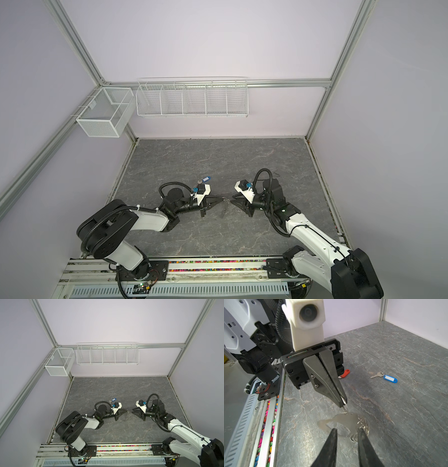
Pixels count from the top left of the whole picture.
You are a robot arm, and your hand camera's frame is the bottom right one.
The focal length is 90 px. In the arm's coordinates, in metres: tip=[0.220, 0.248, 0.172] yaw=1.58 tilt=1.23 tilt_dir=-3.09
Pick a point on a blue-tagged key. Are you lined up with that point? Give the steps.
Blue-tagged key: pixel (389, 378)
Going straight down, the gripper lands at: (354, 456)
Error right in the image ≈ 0.139 m
Error up in the image ≈ 0.205 m
Image right, in the arm's axes = (cos(yaw), sin(yaw)) = (cos(1.58), sin(1.58)) = (-0.009, 1.000)
Image up, in the arm's axes = (-sin(yaw), cos(yaw)) = (-1.000, -0.009)
Move = error right × image right + error up × image up = 0.139 × (-0.009, 1.000) + 0.205 × (-1.000, -0.009) = (-0.206, 0.137) m
New position = tip + move = (0.220, 0.248) + (-0.206, 0.137) = (0.014, 0.385) m
Length of the move = √((-0.206)² + 0.137²) = 0.247 m
Lined up (within 0.02 m)? 0.247 ≥ 0.02, so no
